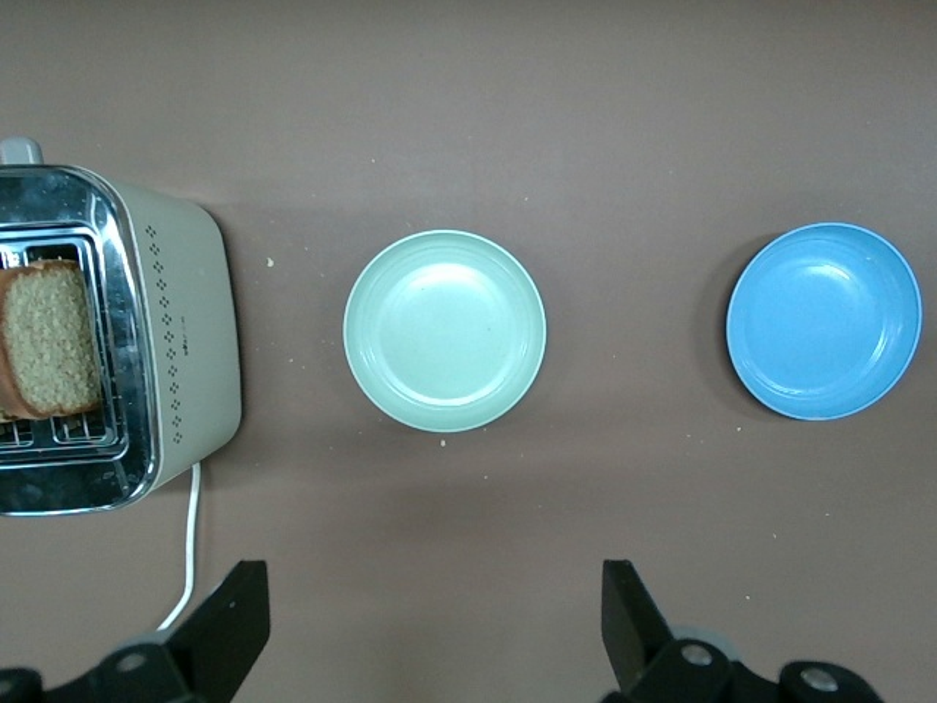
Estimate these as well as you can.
<question>Suppose the planner mirrors the frame horizontally. Which side, left or right, holds the toaster?</question>
<answer>right</answer>
<question>If you push the toaster sideways from its left side, as seen from the camera, does it move away from the gripper or toward the gripper?</question>
<answer>toward the gripper</answer>
